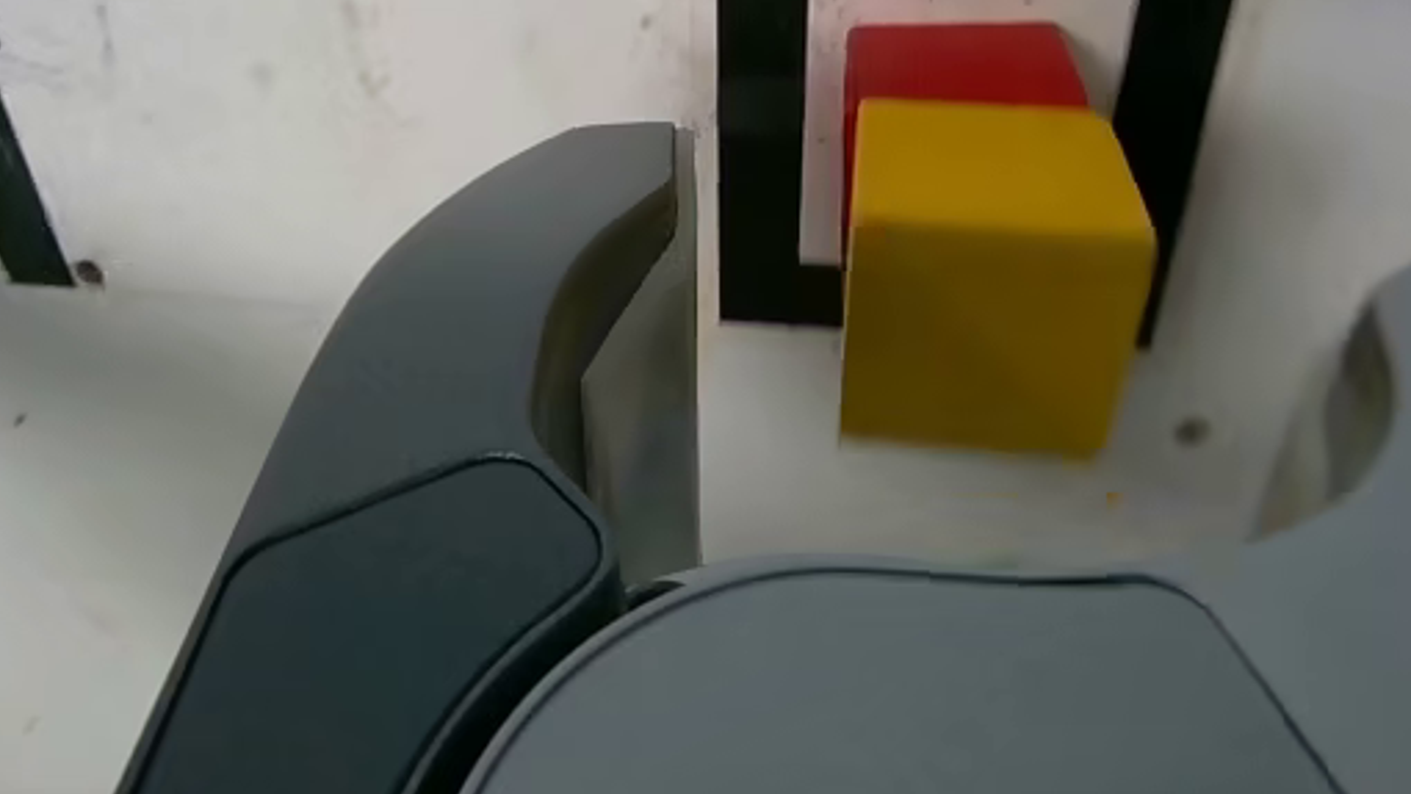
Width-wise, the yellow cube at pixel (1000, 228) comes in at 4 centimeters.
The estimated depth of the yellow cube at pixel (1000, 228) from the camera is 14 centimeters.
